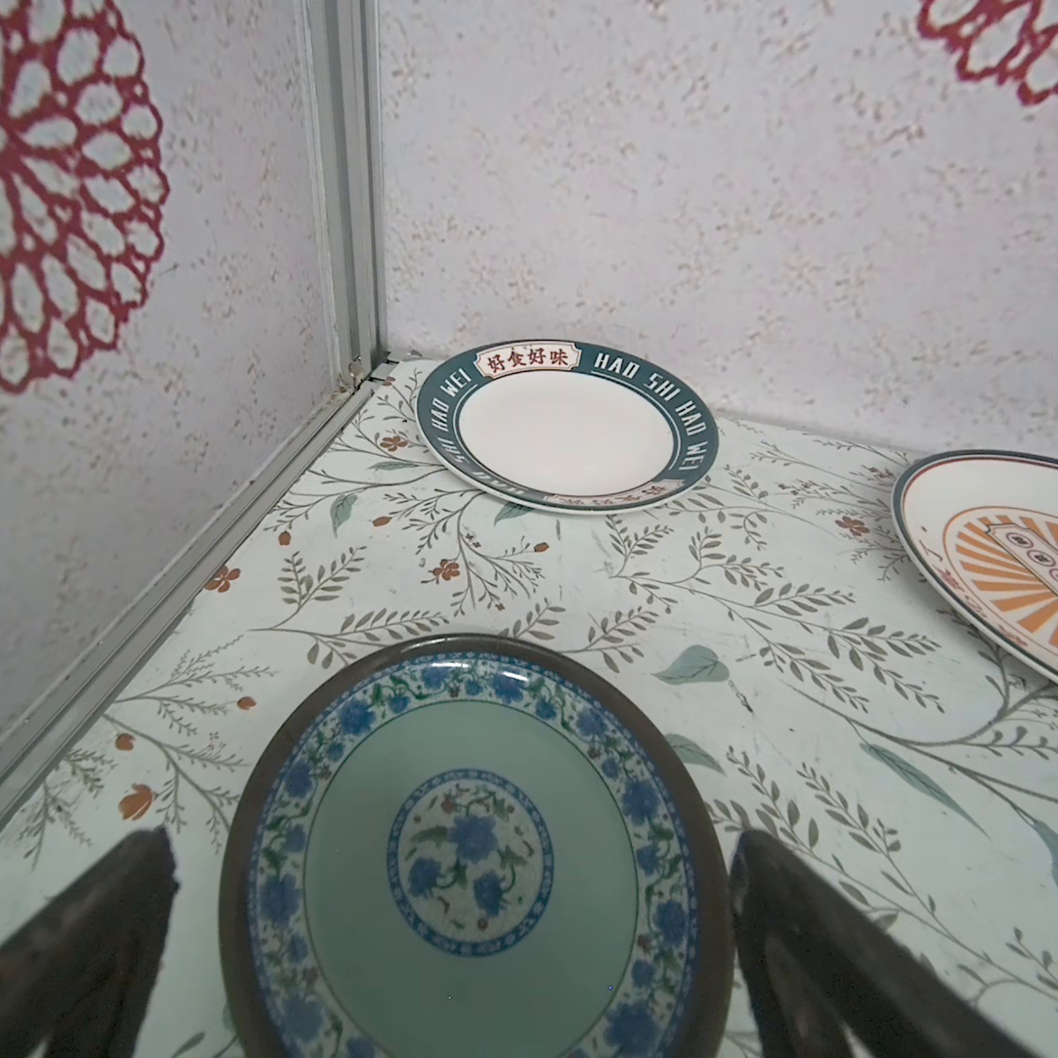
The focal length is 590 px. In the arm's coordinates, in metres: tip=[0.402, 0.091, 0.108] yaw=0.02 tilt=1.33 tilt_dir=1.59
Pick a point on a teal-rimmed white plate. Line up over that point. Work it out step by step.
Teal-rimmed white plate: at (560, 424)
Going straight down, the gripper lands at: (441, 1032)
Offset right in the picture ≈ 0.078 m
Offset up in the picture ≈ 0.294 m
Picture right, in the arm's axes = (cos(yaw), sin(yaw)) = (cos(0.02), sin(0.02)) = (1.000, 0.020)
Picture up, in the arm's axes = (-sin(yaw), cos(yaw)) = (-0.020, 1.000)
Move = offset right × picture right + offset up × picture up = 0.078 × (1.000, 0.020) + 0.294 × (-0.020, 1.000) = (0.072, 0.296) m
New position = tip + move = (0.402, 0.091) + (0.072, 0.296) = (0.474, 0.387) m
Length of the move = √(0.072² + 0.296²) = 0.305 m
Lined up already (within 0.02 m)? 0.305 ≥ 0.02, so no
